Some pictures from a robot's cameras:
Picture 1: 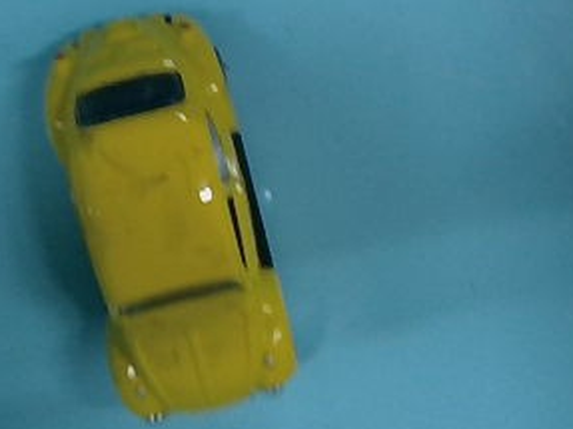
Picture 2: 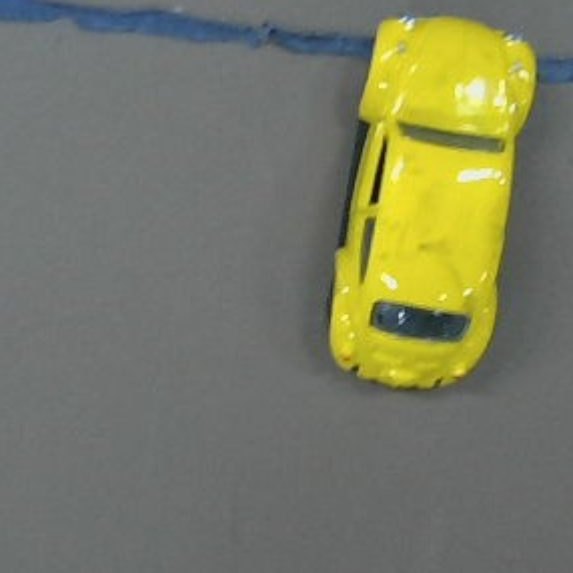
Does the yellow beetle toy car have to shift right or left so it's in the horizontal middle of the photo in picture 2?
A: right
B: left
B

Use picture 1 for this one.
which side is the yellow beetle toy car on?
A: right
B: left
B

